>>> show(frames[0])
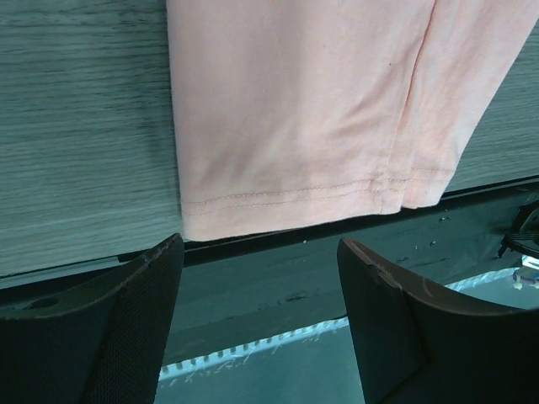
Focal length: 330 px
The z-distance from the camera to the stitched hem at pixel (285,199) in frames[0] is one hundred seventy-nine millimetres.
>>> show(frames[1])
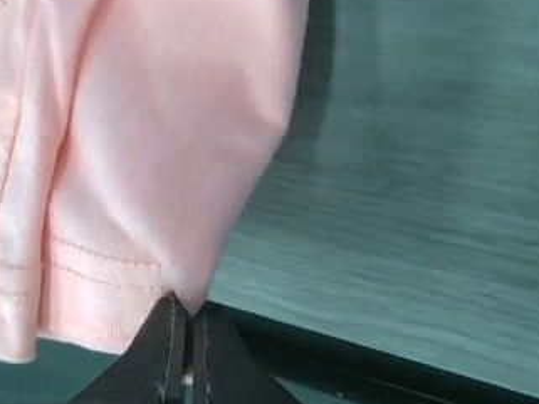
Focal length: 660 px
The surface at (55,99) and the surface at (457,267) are one hundred eight millimetres apart.
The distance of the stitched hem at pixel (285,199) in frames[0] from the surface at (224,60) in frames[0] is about seventy-seven millimetres.
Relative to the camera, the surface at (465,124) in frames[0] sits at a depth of one hundred ninety-four millimetres.
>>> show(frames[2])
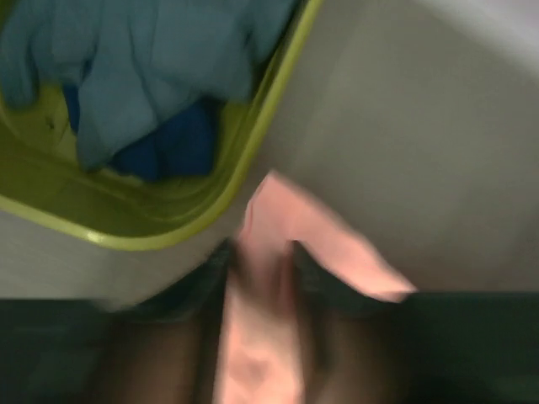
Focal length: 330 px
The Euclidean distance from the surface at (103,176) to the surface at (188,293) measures two hundred seventy-seven millimetres.
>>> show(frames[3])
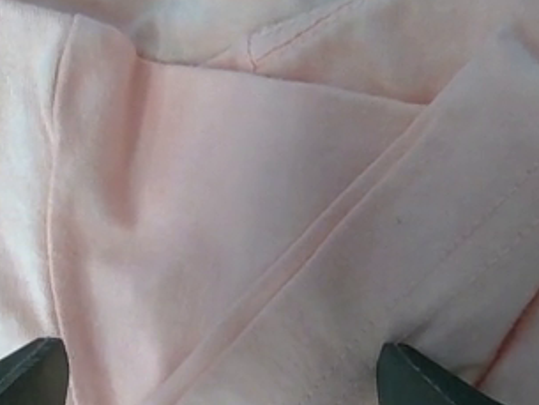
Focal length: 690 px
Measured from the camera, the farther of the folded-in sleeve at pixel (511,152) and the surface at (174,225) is the surface at (174,225).
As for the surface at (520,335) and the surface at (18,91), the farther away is the surface at (18,91).
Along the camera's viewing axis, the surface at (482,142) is one hundred thirty-six millimetres out.
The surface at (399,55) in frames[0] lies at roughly one hundred fifty-eight millimetres from the camera.
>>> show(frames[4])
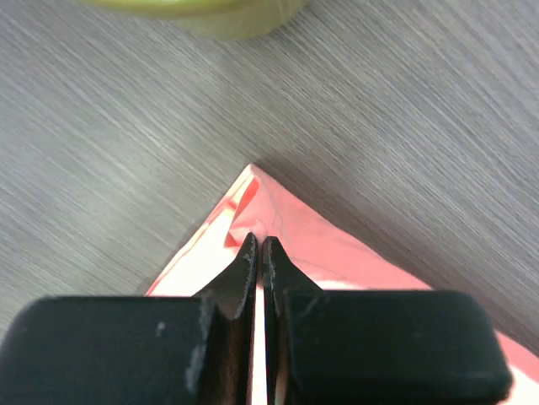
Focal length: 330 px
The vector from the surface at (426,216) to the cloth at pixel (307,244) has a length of one hundred six millimetres.
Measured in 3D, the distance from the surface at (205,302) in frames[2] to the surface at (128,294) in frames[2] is three hundred forty-five millimetres.
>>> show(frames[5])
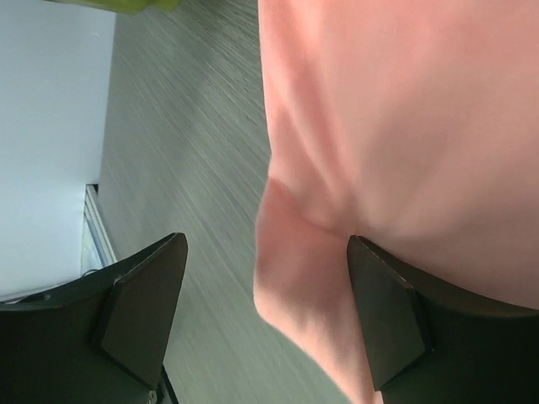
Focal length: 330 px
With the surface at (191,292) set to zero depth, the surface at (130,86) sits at seventy-three millimetres.
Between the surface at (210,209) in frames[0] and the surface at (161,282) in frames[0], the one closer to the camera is the surface at (161,282) in frames[0].
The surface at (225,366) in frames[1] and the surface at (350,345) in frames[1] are ninety-eight millimetres apart.
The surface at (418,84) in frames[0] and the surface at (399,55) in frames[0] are twenty millimetres apart.
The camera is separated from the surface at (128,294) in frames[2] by three hundred seventy-nine millimetres.
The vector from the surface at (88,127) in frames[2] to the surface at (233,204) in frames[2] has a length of one hundred sixty-two millimetres.
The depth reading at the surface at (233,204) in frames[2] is three hundred seventy-six millimetres.
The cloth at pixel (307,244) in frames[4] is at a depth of two hundred thirty-five millimetres.
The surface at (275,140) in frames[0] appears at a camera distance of one hundred fifty-nine millimetres.
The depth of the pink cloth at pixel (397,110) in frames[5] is one hundred thirty-seven millimetres.
